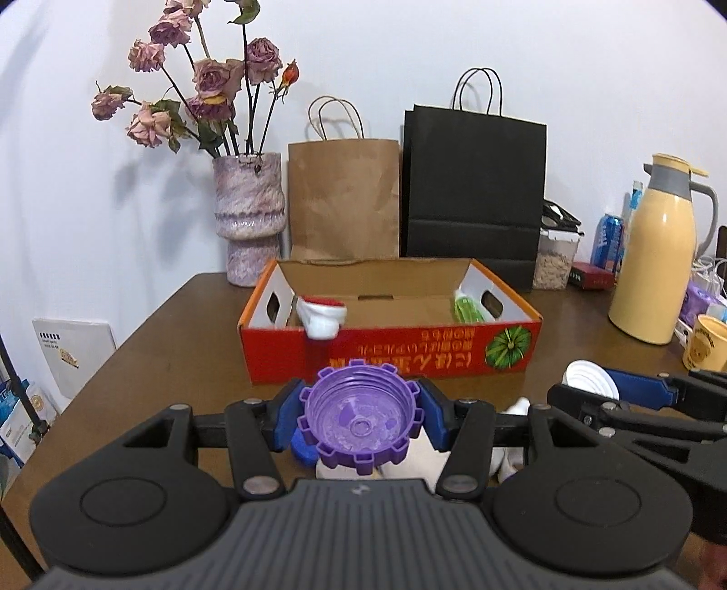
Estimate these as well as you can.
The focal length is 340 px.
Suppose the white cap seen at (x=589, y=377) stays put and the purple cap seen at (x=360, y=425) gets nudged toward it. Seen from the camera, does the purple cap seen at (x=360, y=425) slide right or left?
right
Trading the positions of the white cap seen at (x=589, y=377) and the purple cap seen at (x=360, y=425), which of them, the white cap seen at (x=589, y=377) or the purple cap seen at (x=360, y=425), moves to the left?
the white cap
